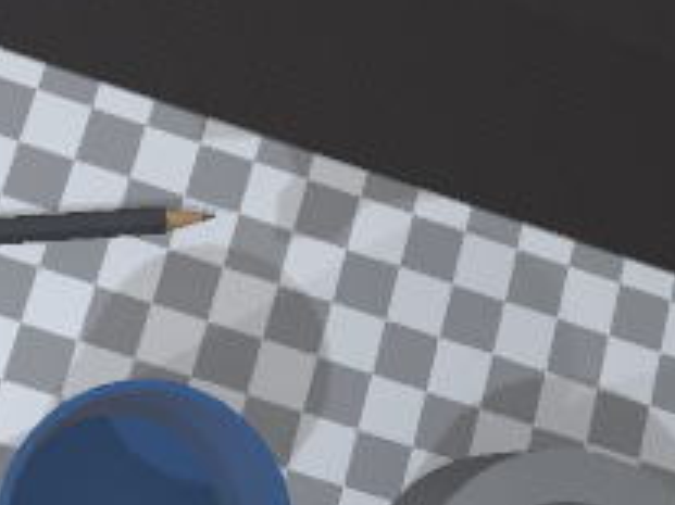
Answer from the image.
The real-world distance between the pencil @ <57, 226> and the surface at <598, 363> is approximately 0.21 metres.
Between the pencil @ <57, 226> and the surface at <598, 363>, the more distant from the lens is the surface at <598, 363>.
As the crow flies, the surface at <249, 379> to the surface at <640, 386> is 0.15 metres.
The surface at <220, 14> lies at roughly 1.14 metres from the camera.
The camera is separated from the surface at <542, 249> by 0.42 metres.
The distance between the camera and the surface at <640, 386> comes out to 0.42 metres.
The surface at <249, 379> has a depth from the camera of 0.37 metres.
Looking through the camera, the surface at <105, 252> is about 0.37 metres away.
